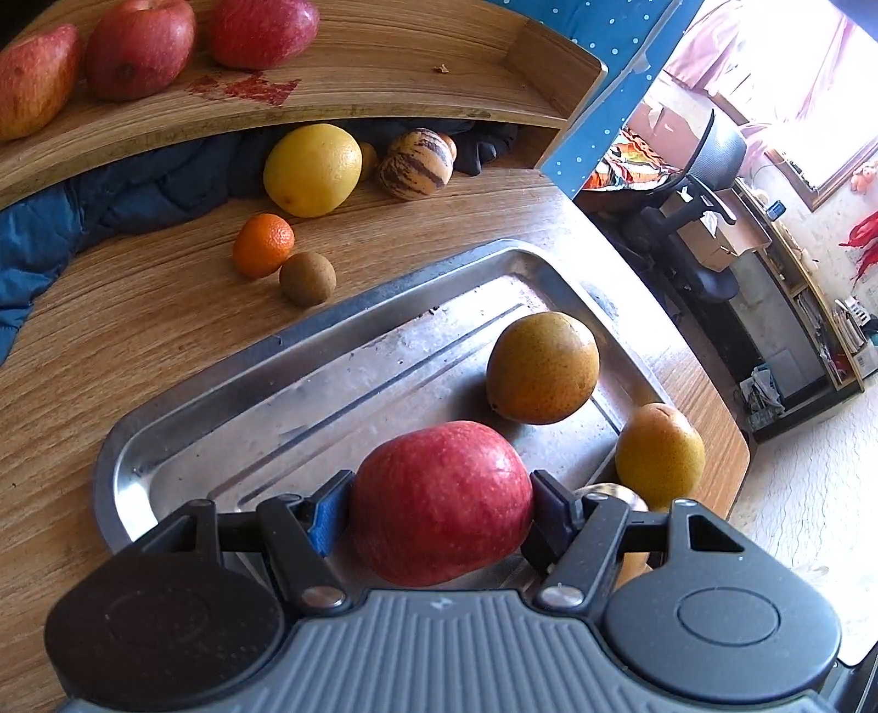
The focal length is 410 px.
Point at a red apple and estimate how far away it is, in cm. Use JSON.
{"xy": [442, 502], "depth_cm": 10.5}
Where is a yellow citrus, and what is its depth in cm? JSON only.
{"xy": [312, 167], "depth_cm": 19.1}
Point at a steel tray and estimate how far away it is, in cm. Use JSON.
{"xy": [308, 328], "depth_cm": 17.7}
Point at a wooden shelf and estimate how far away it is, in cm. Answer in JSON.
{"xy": [383, 72], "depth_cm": 22.4}
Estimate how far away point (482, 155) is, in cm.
30.9
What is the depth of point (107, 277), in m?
0.16
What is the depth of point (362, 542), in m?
0.12
